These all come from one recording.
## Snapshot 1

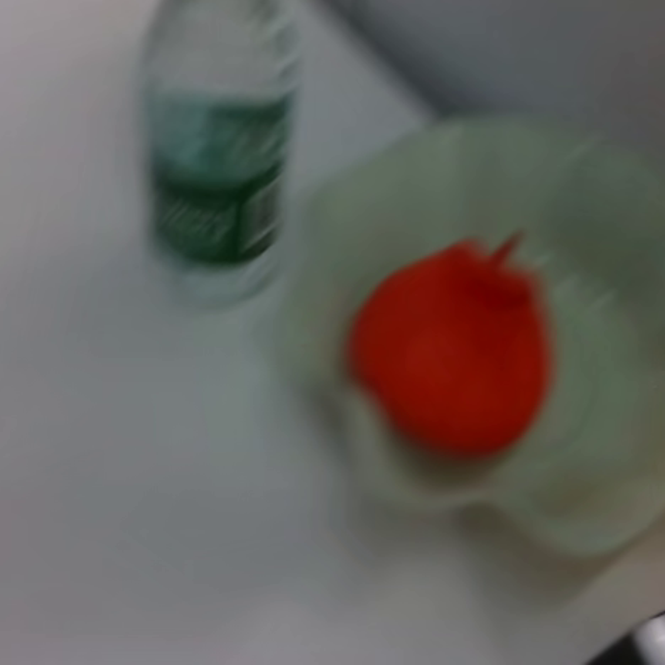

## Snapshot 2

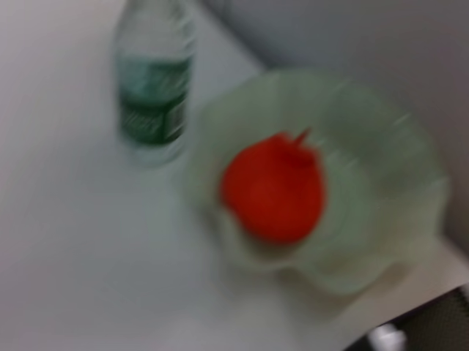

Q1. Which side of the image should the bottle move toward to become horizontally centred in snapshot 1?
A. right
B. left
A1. A. right

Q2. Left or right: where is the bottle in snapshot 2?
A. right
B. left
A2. B. left

